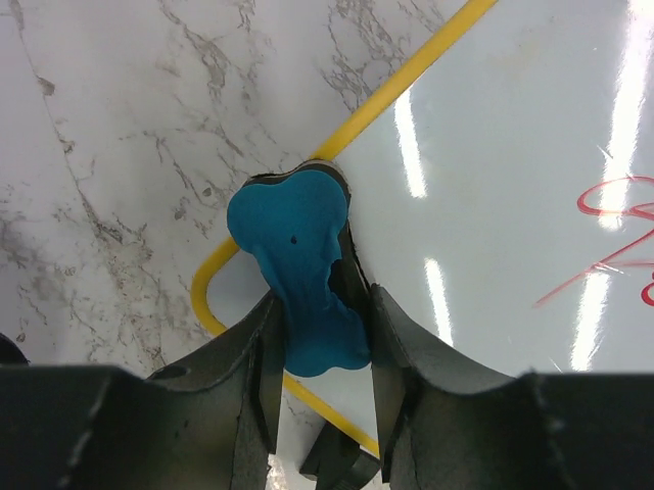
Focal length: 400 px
1. Distance of the blue eraser at (296, 265) relative to the point at (383, 274) (cm)? Roughly is fine. Don't use digits.
four centimetres
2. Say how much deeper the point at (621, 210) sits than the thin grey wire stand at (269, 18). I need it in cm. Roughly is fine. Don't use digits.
not in the image
